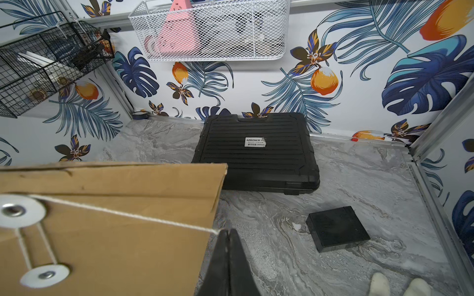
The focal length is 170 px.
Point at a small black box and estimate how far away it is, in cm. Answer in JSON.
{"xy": [337, 228], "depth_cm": 37.5}
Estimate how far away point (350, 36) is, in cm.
42.4
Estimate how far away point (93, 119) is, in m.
0.742
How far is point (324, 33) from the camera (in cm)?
43.6
